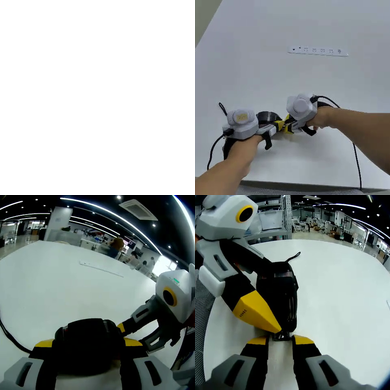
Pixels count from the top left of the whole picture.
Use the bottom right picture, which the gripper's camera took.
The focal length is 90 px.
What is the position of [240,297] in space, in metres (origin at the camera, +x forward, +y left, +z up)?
(0.062, 0.043, -0.004)

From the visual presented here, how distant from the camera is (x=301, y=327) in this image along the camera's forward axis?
0.14 metres

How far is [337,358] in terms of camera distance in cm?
9.8

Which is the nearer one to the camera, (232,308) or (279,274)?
(232,308)

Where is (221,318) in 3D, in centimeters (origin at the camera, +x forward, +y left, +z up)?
(13.0, 15.0, -5.5)

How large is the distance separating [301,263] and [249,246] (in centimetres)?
16.6

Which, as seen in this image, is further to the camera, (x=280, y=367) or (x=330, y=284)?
(x=330, y=284)

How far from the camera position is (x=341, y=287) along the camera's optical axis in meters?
0.20

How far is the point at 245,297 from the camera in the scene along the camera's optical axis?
6.5 cm

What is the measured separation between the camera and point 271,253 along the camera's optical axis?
0.974 feet

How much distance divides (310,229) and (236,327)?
5.84m

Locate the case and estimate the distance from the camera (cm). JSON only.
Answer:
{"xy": [280, 291], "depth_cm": 8.6}

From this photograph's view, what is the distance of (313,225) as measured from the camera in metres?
4.07

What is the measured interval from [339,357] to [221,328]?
0.755ft

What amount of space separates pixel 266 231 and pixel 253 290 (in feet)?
3.33

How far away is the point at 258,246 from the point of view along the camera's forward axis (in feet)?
1.16

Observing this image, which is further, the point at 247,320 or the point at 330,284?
the point at 330,284

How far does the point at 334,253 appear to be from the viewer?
326 mm
